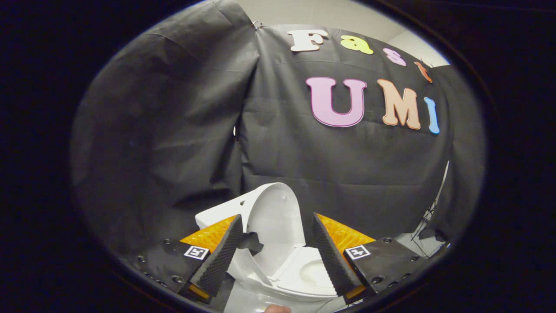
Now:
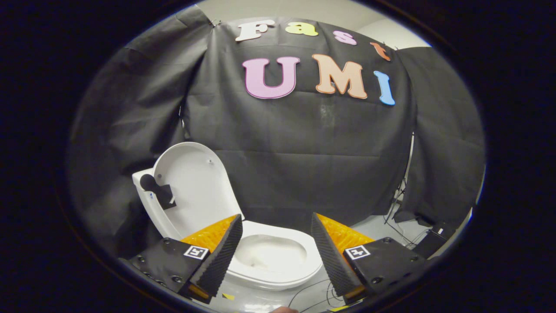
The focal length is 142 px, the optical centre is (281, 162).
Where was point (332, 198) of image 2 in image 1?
[379, 223]
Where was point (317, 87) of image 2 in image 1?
[383, 118]
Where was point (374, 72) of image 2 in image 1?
[424, 98]
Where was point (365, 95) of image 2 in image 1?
[419, 126]
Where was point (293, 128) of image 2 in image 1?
[359, 159]
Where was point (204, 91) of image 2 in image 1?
[263, 109]
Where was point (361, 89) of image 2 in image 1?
[416, 119]
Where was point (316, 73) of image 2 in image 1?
[382, 102]
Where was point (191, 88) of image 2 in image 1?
[247, 104]
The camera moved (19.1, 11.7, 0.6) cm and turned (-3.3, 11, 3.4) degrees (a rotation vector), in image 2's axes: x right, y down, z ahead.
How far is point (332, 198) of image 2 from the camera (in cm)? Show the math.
Match in image 1: (379, 223)
Lens distortion: too large to triangulate
Estimated depth ~ 75.9 cm
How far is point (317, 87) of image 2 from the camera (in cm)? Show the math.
Match in image 1: (383, 118)
Lens distortion: too large to triangulate
Estimated depth ~ 60.8 cm
